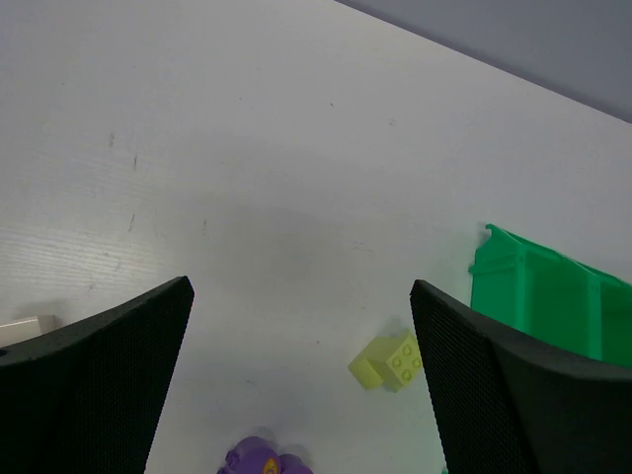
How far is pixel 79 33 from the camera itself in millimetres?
361

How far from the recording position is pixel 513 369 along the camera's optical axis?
0.07 metres

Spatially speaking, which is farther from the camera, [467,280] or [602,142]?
[602,142]

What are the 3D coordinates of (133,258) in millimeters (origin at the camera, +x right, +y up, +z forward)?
(-162, -17, 344)

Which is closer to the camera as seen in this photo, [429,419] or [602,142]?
[429,419]

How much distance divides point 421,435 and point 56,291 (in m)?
0.39

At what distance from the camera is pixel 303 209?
41.4 centimetres

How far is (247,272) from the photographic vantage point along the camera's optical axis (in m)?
0.38

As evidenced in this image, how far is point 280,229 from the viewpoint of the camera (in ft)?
1.31

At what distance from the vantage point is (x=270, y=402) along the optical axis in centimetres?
36.6

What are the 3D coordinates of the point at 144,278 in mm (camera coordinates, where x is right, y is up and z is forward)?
(-152, -35, 344)

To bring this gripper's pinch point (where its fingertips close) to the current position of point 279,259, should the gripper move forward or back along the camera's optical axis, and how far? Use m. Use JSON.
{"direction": "forward", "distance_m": 0.245}

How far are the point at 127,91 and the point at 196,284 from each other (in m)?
0.20

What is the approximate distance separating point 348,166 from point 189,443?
321mm

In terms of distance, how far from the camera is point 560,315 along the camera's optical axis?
465mm

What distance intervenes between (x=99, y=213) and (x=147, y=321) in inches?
10.69

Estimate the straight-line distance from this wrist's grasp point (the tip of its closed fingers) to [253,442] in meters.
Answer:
0.25

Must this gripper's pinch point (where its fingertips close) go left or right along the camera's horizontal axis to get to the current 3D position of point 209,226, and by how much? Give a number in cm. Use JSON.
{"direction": "left", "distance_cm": 9.5}

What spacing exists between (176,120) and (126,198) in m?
0.09

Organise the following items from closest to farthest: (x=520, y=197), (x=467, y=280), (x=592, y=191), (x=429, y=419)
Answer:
(x=429, y=419) → (x=467, y=280) → (x=520, y=197) → (x=592, y=191)

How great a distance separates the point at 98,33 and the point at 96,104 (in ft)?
0.24

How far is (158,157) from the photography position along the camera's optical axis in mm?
368

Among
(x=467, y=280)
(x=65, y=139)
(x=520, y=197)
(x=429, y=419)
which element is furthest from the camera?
(x=520, y=197)

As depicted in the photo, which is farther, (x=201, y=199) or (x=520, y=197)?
(x=520, y=197)

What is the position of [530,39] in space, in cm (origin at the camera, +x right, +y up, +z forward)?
(29.8, 27.6, 52.6)

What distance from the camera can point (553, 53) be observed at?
1.798 feet

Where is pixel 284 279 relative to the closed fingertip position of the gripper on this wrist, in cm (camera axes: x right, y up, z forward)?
(-2.4, -2.3, 24.3)
